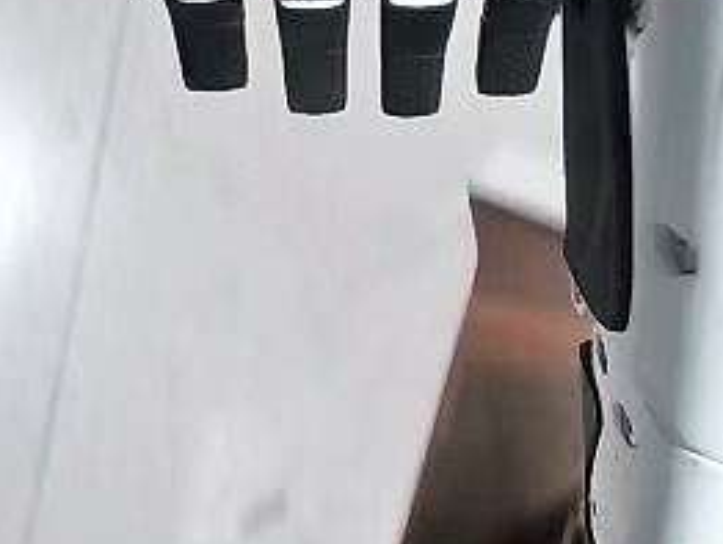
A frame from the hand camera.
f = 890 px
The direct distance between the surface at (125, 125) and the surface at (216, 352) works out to 7.2 inches.
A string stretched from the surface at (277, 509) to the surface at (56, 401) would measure 8.2 inches.
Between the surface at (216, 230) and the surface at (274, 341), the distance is 4.1 inches.
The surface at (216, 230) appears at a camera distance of 25.7 inches.
